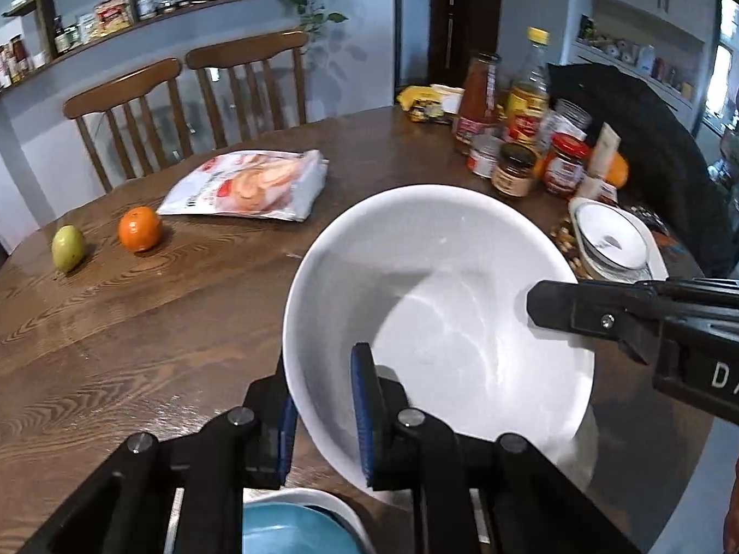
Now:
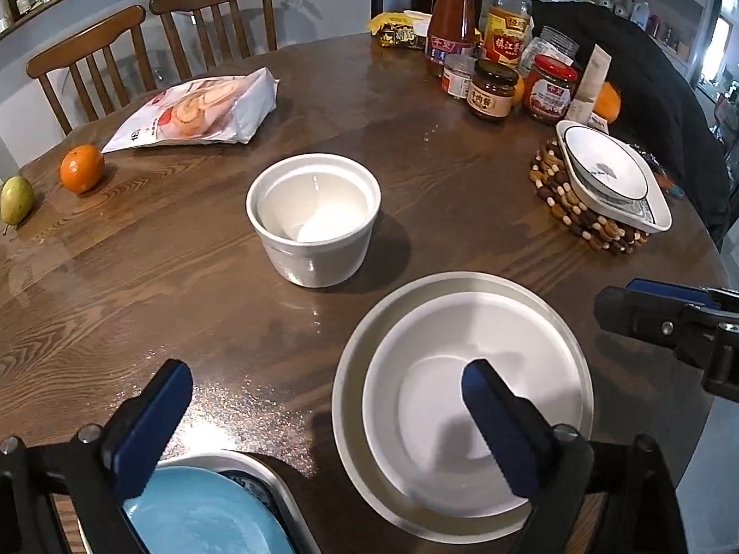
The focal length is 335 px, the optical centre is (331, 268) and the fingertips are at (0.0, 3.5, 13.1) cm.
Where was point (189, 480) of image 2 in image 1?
[279, 515]
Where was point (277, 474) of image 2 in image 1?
[352, 511]
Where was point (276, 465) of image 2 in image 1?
[348, 504]
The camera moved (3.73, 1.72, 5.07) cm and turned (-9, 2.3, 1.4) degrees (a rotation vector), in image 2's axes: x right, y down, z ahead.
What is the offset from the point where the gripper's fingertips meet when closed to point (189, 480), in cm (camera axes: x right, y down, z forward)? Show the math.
Same point in image 1: (279, 515)
Lens distortion: too large to triangulate
Depth by eye ~ 13.9 cm
Right of the camera ~ -7.5 cm
Down from the camera ~ 11.2 cm
Offset = (right, down, depth) - fingertips = (-7.5, 11.2, 13.9) - (0.0, 3.5, 13.1) = (-7.5, 7.7, 0.8) cm
Between the fingers? no
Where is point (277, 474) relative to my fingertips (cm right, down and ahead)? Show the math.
Same point in image 1: (352, 511)
Lens distortion: too large to triangulate
Depth by eye ~ 15.4 cm
Right of the camera ~ -2.9 cm
Down from the camera ~ 11.1 cm
Offset = (right, down, depth) - fingertips = (-2.9, 11.1, 15.4) - (0.0, 3.5, 13.1) = (-2.9, 7.6, 2.3) cm
Between the fingers? no
